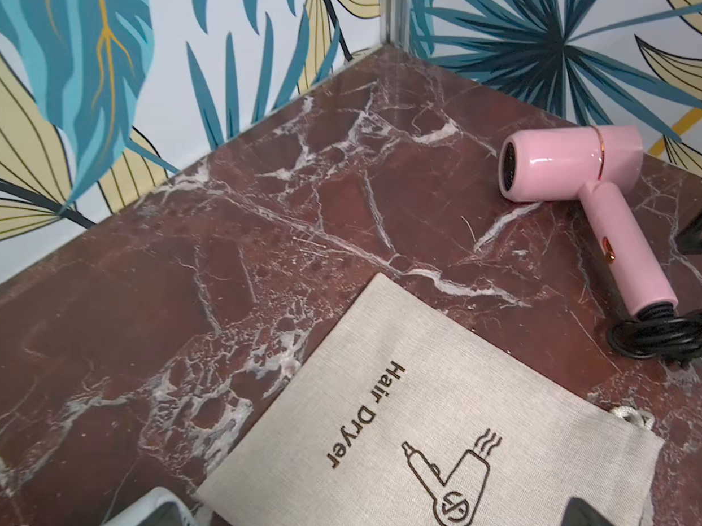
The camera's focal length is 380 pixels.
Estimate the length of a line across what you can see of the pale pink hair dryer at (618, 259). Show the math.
True size ≈ 21.8 cm
Opposite edges: (553, 128), (667, 357)
Size in the image = √((667 - 553)² + (357 - 128)²) = 256 px
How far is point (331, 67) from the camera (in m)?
0.589
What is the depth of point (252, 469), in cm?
26.9
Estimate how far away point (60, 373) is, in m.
0.315
